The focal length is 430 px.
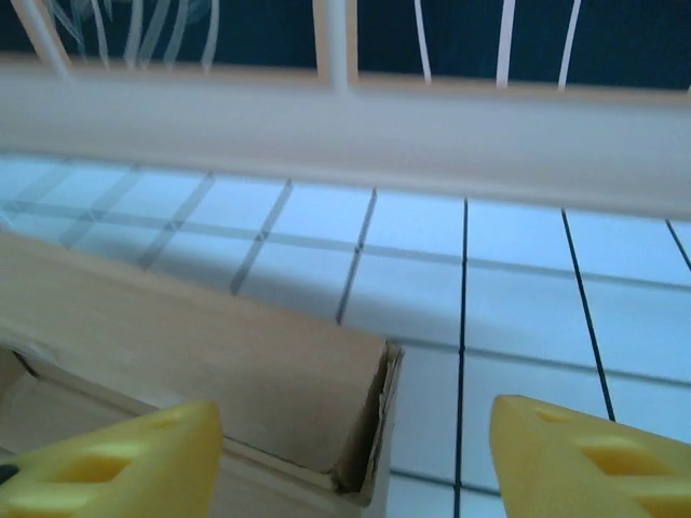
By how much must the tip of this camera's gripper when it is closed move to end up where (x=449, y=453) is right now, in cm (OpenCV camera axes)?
(6.4, 8.6, 17.6)

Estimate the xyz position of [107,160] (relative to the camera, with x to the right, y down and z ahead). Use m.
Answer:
(-0.308, -0.134, 0.548)

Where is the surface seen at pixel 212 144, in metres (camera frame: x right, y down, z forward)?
(-0.167, -0.150, 0.535)

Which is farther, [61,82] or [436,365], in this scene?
[61,82]

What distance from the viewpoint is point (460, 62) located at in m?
0.410

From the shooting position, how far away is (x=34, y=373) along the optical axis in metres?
0.312

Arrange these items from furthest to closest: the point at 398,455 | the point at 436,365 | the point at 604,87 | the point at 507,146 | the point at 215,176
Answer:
the point at 215,176 → the point at 507,146 → the point at 604,87 → the point at 436,365 → the point at 398,455

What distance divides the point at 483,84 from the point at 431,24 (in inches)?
3.02

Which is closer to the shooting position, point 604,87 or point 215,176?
point 604,87

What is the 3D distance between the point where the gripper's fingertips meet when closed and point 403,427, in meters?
0.207

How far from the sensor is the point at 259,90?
0.474m

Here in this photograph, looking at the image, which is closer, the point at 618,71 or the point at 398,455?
the point at 398,455

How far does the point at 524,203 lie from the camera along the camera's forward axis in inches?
17.92

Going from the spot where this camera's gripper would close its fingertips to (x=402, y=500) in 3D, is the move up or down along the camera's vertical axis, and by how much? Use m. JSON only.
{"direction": "down", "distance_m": 0.106}

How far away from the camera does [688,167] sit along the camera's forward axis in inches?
16.87

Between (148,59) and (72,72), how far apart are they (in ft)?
0.366

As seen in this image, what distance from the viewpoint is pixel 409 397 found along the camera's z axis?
29.8cm

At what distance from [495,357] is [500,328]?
0.029 metres

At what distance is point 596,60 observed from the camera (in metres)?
0.384

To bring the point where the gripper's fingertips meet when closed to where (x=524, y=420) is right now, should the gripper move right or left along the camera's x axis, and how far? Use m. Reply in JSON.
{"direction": "right", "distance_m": 0.030}

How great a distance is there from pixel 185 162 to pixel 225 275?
0.729ft

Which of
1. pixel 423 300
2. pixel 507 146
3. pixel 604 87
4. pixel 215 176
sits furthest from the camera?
pixel 215 176

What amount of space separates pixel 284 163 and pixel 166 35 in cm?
18.4

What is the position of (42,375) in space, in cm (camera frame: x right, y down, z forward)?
(-22.4, 8.3, 31.2)

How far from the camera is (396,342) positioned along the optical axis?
33.1 cm

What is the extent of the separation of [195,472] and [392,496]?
8.11 inches

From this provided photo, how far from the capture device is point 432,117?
0.452 m
